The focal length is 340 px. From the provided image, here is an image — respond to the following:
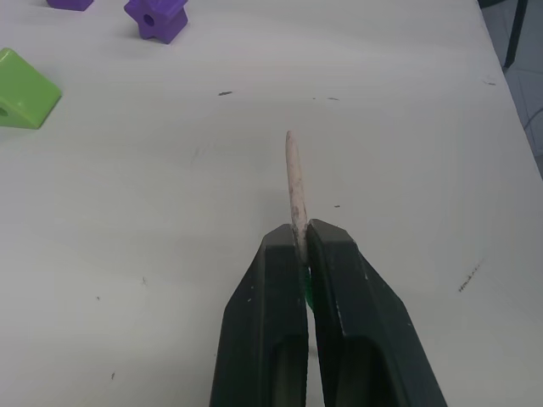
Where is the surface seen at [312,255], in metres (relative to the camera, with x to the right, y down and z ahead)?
(0.010, 0.013, 0.083)

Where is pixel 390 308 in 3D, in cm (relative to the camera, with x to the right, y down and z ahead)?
(2.3, 2.1, 6.5)

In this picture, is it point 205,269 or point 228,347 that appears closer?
point 228,347

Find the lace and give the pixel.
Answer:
[294, 183]

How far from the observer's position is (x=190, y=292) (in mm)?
126

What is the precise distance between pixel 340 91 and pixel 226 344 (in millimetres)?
164

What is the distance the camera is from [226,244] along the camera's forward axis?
0.449 feet

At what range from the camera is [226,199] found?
14.9cm

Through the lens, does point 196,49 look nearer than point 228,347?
No

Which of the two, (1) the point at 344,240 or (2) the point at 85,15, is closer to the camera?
(1) the point at 344,240

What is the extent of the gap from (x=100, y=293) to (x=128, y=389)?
0.037 metres

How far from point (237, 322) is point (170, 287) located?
71mm

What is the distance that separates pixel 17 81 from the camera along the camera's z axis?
0.560 feet

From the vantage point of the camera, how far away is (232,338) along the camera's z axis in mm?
62

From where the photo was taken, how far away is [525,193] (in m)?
0.151

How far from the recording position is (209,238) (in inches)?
5.45

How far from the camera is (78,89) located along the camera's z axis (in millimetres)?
197

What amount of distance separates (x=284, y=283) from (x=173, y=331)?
0.226 feet
